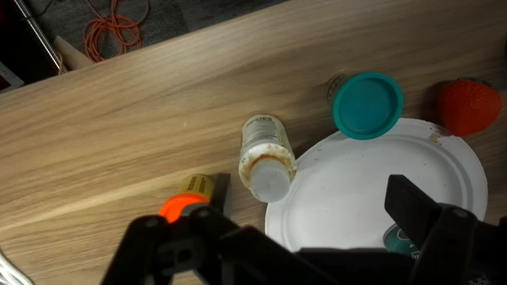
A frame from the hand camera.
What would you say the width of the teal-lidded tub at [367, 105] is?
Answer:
About 2 in.
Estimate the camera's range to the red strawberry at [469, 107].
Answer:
Approximately 9 in.
